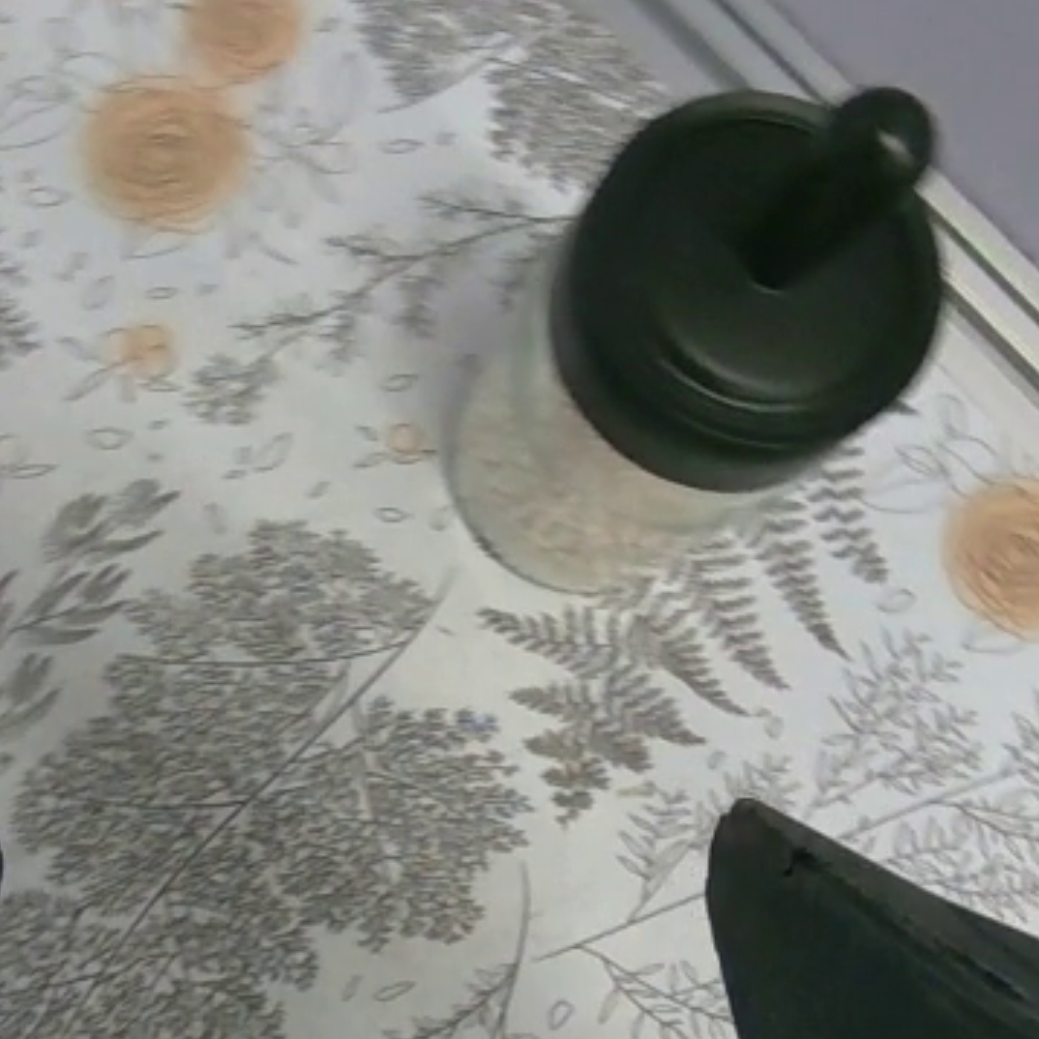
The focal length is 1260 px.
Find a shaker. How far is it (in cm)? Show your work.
Location: (715, 343)
Opposite edges: (584, 207), (829, 451)
Size in the image = √((829 − 584)² + (451 − 207)²) = 346 px
Physical size ≈ 5.6 cm
Distance = focal length × physical size / size in the image = 1260 × 5.6 / 346 = 20.4 cm
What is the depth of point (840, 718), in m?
0.307
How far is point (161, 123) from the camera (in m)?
0.310
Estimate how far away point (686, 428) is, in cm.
20.3
